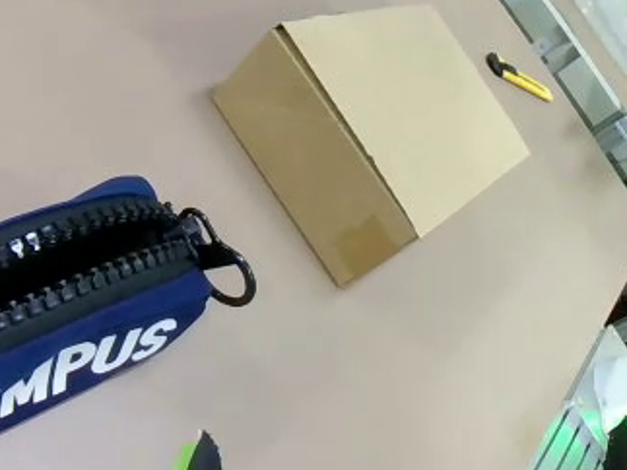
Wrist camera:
estimated 3D distance, the point at column 478, row 10 to the point at column 2, row 113 (cm) = 74.8
the point at column 2, row 113 depth estimate (cm) = 41.5
the point at column 478, row 10 camera depth (cm) = 96.8
the point at column 393, row 434 vs the point at column 33, row 410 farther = point at column 393, row 434
measured depth of the point at column 158, row 100 (cm) = 50.5
camera-to-point at column 70, row 24 distance (cm) = 48.2
